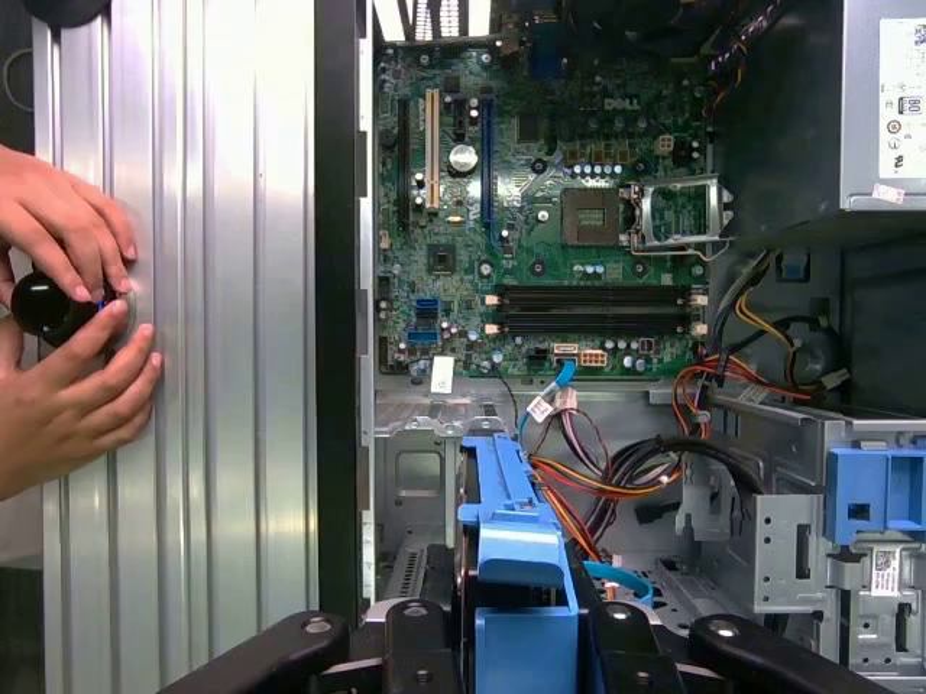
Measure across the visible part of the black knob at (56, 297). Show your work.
Real size ~ 4.8 cm
Endpoints: (33, 272), (82, 325)
Size in pixels = sqrt((82 - 33)**2 + (325 - 272)**2) = 72 px
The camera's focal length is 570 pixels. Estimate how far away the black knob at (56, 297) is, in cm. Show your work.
Depth = focal length * real size / size in pixels = 570 * 4.8 / 72 = 38.0 cm
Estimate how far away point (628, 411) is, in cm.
43.9
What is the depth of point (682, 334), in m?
0.42
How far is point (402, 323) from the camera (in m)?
0.43
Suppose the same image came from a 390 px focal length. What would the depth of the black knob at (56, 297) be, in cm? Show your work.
Depth = focal length * real size / size in pixels = 390 * 4.8 / 72 = 26.0 cm
